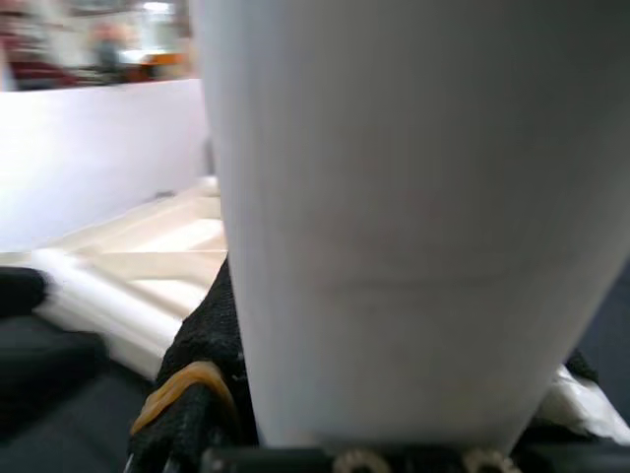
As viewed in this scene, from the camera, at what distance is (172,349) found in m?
0.07

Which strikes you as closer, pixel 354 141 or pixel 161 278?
pixel 354 141

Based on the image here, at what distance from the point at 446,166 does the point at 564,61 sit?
0.02 m

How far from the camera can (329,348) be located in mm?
61

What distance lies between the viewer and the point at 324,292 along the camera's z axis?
5.7cm

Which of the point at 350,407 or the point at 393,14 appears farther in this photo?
the point at 350,407

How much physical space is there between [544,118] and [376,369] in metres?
0.04

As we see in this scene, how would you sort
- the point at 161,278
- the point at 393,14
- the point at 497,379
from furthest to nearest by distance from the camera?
the point at 161,278 → the point at 497,379 → the point at 393,14

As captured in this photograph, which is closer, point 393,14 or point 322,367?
point 393,14

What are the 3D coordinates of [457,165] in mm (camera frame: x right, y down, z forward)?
(16, -8, 46)

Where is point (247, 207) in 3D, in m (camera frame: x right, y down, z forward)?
(-0.010, -0.004, 0.058)

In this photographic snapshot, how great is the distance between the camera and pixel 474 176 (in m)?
0.05

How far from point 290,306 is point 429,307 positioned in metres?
0.02

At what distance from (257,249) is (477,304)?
1.28 inches

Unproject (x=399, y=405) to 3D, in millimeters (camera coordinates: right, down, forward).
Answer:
(13, 28, 64)

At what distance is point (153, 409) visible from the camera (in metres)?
0.07

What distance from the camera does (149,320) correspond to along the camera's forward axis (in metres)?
0.30

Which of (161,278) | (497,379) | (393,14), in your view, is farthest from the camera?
(161,278)

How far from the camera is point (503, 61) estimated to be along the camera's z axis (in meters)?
0.04

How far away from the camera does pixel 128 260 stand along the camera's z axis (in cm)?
42.5

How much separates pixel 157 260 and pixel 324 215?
0.41 metres

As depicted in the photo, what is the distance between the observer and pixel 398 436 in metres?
0.07
